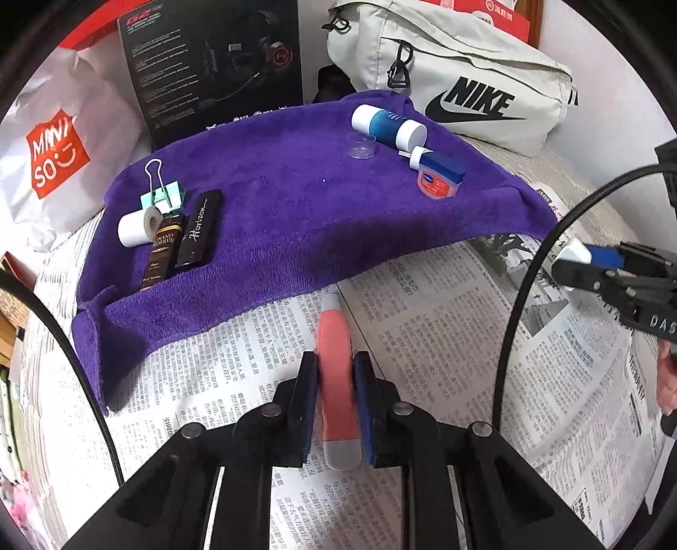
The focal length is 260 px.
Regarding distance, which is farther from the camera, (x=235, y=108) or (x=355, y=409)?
(x=235, y=108)

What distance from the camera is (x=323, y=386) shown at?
0.366ft

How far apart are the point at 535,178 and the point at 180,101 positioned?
1.488 ft

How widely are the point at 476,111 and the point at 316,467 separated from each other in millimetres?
385

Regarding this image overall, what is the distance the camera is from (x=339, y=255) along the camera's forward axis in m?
0.13

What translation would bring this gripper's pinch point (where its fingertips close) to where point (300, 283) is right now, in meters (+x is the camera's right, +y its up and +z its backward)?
(-0.018, 0.041, -0.008)

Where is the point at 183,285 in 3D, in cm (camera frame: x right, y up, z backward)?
(-7.4, 0.5, -11.1)

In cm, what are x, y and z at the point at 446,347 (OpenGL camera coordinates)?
(6.1, -2.9, -13.1)

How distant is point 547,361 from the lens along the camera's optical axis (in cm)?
11.9

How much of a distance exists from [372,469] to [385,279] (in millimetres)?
106

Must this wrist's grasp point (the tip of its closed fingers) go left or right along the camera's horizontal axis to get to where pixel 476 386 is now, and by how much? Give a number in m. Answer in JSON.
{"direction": "right", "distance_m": 0.076}

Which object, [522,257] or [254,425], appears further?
[522,257]

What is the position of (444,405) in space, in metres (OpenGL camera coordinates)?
(0.055, -0.055, -0.114)

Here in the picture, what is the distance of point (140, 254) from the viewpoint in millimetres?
167

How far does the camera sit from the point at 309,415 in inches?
3.22

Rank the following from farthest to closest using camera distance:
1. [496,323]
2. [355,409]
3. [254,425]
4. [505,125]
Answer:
[505,125] > [496,323] > [355,409] > [254,425]

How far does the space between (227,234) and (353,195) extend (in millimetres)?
98

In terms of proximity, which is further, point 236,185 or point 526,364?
point 236,185

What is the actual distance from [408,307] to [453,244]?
0.06 meters

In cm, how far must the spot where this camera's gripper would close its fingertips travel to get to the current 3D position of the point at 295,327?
2.8

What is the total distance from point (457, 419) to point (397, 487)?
0.147 ft

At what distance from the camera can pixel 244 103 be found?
25.0 cm

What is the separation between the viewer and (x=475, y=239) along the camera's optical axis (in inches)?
6.74

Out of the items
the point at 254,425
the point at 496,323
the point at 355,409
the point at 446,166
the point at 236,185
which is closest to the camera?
the point at 254,425

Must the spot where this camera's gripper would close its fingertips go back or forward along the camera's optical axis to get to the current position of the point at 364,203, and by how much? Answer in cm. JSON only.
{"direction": "forward", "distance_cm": 5.3}

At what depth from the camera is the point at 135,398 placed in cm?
11.3

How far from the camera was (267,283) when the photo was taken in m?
0.13
